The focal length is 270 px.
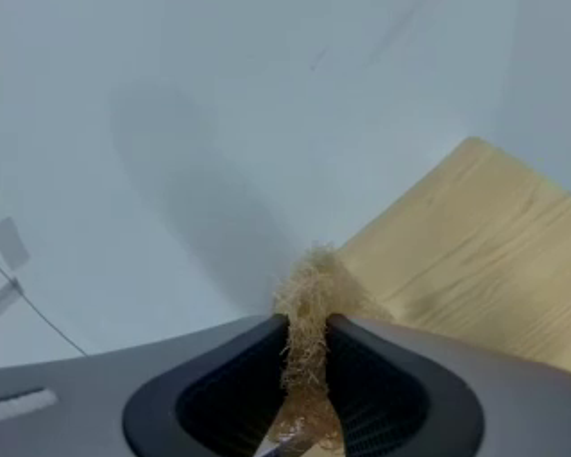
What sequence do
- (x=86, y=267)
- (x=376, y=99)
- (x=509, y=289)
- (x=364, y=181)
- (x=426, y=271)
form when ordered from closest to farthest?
(x=509, y=289) < (x=426, y=271) < (x=376, y=99) < (x=364, y=181) < (x=86, y=267)

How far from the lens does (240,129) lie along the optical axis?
1.631 ft

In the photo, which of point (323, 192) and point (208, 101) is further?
point (323, 192)

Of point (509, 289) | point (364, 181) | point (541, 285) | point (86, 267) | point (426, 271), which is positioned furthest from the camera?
point (86, 267)

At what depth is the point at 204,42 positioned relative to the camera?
40.9 cm

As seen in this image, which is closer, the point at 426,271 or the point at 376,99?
the point at 426,271

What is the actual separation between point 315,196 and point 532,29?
540 mm

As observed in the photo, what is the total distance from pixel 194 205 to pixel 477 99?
0.63 metres

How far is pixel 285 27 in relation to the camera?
379 mm

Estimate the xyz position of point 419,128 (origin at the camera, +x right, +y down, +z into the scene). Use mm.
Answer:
(251, -182, 442)

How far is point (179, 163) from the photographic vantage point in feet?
1.83

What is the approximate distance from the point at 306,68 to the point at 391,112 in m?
0.17

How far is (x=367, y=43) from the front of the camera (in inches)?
14.74

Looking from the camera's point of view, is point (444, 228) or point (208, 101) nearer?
point (444, 228)

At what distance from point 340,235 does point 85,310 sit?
1.03 meters

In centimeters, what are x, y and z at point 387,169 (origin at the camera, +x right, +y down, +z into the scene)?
(20.3, -11.4, 50.2)

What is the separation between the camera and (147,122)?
0.52 meters

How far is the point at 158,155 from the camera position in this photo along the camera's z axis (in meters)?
0.55

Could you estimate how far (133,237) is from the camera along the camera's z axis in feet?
2.29

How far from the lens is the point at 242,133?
50.0 cm

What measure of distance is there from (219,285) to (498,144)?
29.73 inches

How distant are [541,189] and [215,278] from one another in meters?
0.72

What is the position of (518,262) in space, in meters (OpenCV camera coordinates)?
(0.257, 0.048, 0.244)
